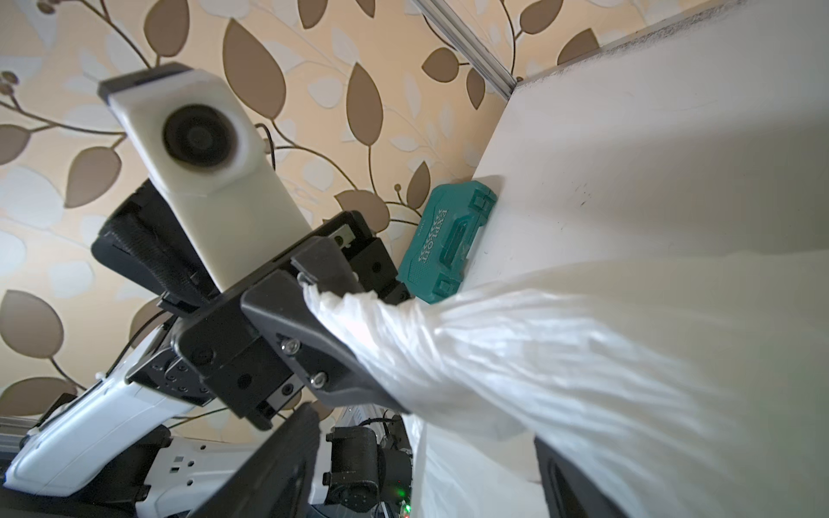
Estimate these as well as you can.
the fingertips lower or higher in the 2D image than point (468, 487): higher
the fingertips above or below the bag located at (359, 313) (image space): below
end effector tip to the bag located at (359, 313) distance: 41 mm
